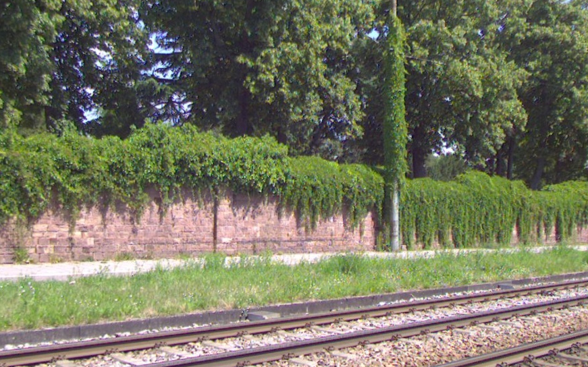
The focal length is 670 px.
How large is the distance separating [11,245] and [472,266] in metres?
10.9

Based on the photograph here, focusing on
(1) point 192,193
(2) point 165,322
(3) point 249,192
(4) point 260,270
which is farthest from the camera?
(3) point 249,192

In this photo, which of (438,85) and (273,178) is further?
(438,85)

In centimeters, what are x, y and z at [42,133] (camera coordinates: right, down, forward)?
(-619, -118, 1612)

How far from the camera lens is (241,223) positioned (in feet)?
66.3

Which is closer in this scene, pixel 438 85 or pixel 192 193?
pixel 192 193

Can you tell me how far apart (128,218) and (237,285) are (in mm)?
7286

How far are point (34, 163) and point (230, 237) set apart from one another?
6348 mm

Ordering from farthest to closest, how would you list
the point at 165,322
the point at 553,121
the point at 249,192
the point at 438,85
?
the point at 553,121 > the point at 438,85 > the point at 249,192 > the point at 165,322

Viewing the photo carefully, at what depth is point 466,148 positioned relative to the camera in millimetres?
35984

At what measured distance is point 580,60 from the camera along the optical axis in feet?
132

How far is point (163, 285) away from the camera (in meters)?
10.8

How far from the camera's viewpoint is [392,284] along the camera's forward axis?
1290cm

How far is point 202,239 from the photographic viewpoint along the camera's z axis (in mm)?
19174

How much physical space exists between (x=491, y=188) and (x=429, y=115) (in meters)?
5.35

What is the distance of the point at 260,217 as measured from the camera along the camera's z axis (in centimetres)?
2076

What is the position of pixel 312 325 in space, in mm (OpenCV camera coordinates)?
(255, 1943, 9464)

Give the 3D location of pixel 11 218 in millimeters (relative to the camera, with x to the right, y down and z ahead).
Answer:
(-6636, 782, 15257)

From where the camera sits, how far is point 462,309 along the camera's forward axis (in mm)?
11500

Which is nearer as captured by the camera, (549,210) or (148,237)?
(148,237)

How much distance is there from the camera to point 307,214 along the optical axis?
2217 centimetres

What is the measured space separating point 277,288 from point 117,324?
10.9ft

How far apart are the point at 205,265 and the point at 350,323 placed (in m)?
4.38
